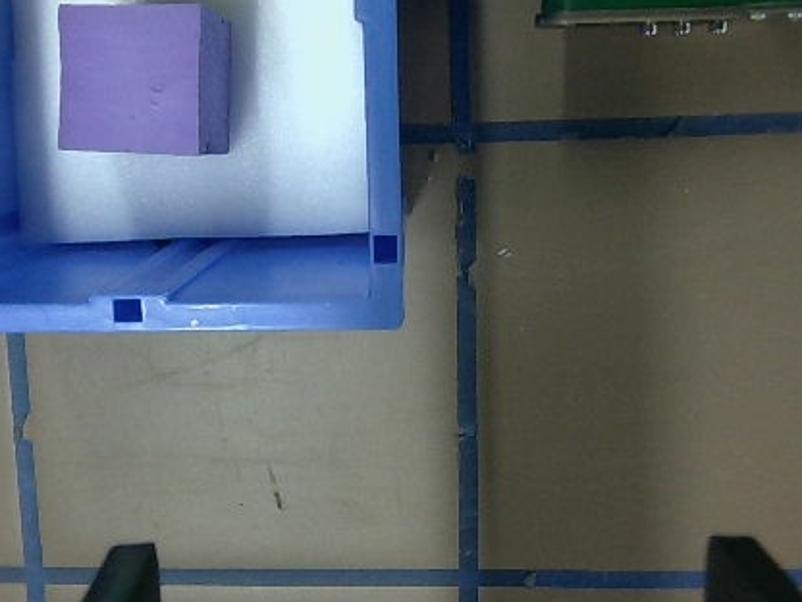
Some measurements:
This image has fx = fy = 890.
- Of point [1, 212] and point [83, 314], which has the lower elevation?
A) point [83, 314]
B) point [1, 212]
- B) point [1, 212]
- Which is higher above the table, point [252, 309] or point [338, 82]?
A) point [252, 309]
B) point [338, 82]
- A) point [252, 309]
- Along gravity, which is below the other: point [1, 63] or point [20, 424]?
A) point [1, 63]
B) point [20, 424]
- B) point [20, 424]
